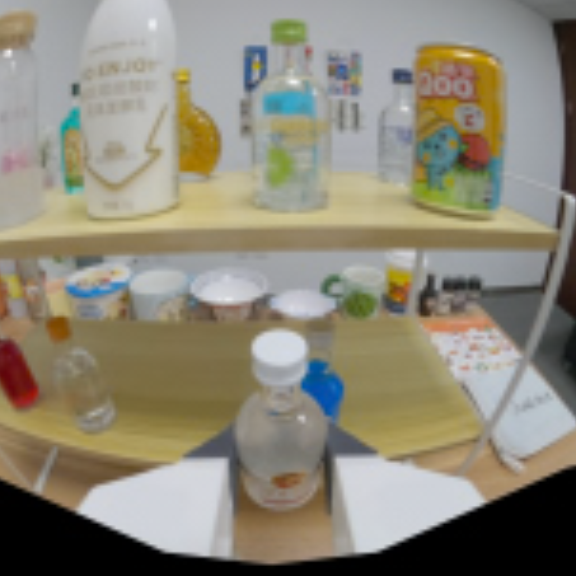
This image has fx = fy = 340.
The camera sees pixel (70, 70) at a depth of 1.214 m.
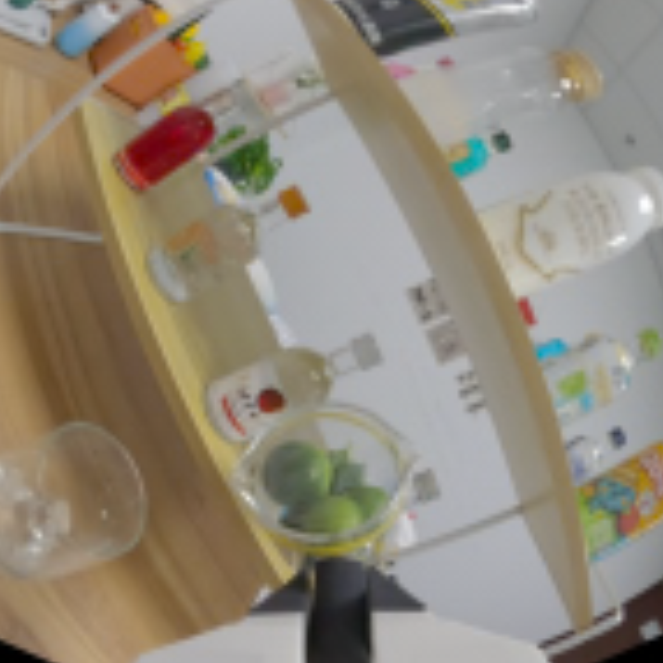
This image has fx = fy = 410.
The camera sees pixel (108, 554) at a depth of 0.131 m.
